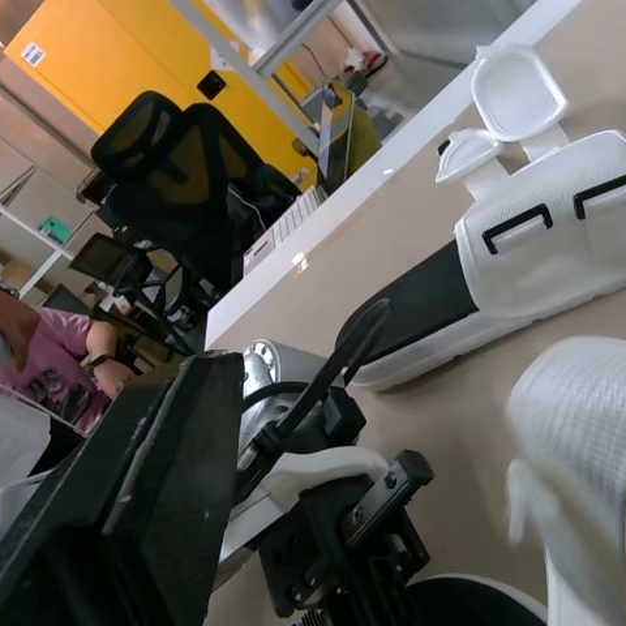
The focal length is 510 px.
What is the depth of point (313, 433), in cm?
22.5
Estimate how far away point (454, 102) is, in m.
0.566
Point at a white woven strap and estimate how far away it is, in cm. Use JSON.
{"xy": [581, 407], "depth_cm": 8.1}
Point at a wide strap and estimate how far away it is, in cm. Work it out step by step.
Pixel: (587, 221)
Edges: (539, 160), (596, 294)
Size in the image = √((596 − 539)² + (294 − 160)²) = 146 px
Physical size ≈ 7.0 cm
Distance from the camera = focal length × physical size ÷ size in the image = 510 × 7.0 ÷ 146 = 24.5 cm
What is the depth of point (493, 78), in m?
0.306
